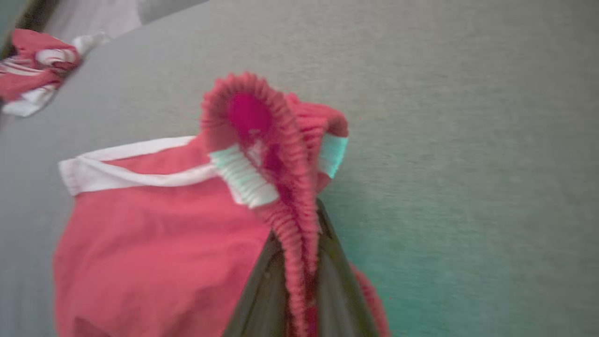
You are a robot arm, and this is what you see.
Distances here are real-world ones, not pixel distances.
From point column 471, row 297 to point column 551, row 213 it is 6.3 centimeters.
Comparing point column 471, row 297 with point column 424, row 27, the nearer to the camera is point column 471, row 297.
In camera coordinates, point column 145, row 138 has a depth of 22.6 centimeters.
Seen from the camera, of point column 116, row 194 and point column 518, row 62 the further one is point column 116, row 194.
